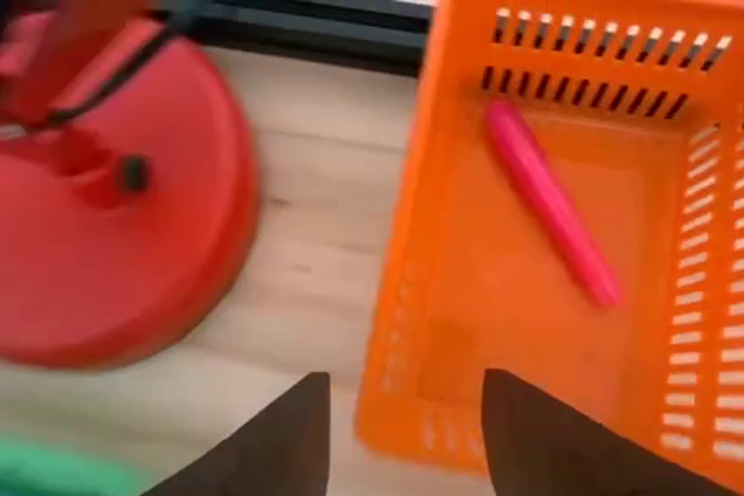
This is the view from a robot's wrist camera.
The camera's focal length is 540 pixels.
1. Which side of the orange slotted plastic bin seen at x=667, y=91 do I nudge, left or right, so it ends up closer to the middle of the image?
Right.
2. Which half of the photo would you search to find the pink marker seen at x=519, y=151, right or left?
Right.
